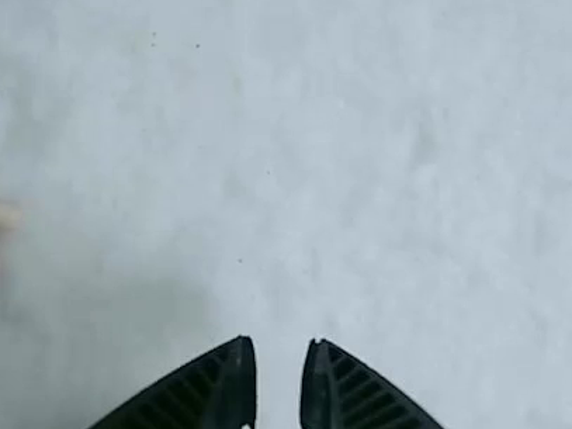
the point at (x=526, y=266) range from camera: 18.1 cm
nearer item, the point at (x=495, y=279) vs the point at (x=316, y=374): the point at (x=316, y=374)
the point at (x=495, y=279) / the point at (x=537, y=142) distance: 4.7 cm
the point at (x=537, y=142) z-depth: 19.4 cm
